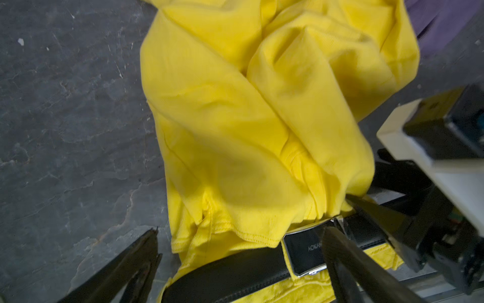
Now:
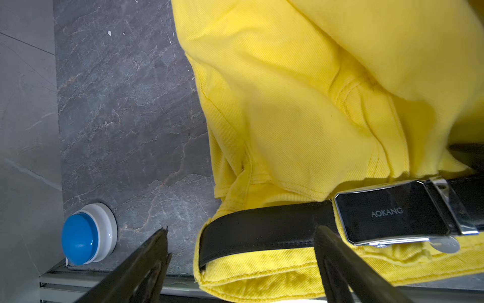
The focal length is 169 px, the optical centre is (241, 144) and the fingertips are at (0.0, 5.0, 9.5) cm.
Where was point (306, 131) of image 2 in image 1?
[266, 190]
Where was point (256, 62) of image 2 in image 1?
[230, 133]
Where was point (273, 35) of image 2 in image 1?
[245, 113]
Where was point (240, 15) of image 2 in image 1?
[217, 90]
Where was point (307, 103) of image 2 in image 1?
[270, 170]
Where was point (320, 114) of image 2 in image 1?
[278, 179]
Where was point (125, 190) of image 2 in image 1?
[30, 256]
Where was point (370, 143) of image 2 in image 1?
[307, 196]
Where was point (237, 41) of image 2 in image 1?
[213, 111]
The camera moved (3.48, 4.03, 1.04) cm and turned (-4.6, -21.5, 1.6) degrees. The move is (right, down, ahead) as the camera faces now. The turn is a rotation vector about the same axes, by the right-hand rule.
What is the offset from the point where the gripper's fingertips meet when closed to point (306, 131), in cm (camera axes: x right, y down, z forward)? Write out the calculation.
In image 1: (266, 190)
Lens distortion: small, but non-square pixels can throw off triangulation
Estimated depth ≈ 15.0 cm
Right of the camera = (x − centre x) × depth ÷ focal length = (306 − 241) × 15.0 ÷ 169 = 5.8 cm
Down from the camera = (y − centre y) × depth ÷ focal length = (131 − 144) × 15.0 ÷ 169 = -1.2 cm
Offset = (right, down, depth) − fingertips = (5.8, -1.2, 15.0) − (0.0, 5.0, 9.5) = (5.8, -6.2, 5.5) cm
Between the fingers? no
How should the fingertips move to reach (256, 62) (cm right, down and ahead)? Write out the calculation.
In image 1: (230, 133)
Lens distortion: small, but non-square pixels can throw off triangulation
Estimated depth ≈ 16.3 cm
Right of the camera ≈ 1.4 cm
Down from the camera ≈ -7.3 cm
Offset = (right, down, depth) − fingertips = (1.4, -7.3, 16.3) − (0.0, 5.0, 9.5) = (1.4, -12.3, 6.8) cm
Between the fingers? no
